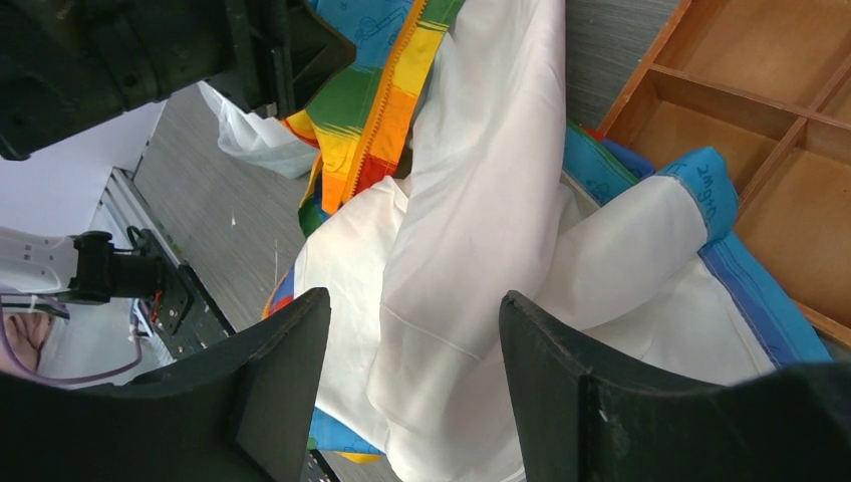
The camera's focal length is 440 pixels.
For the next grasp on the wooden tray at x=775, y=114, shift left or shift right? right
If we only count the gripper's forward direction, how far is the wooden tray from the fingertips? 12.0cm
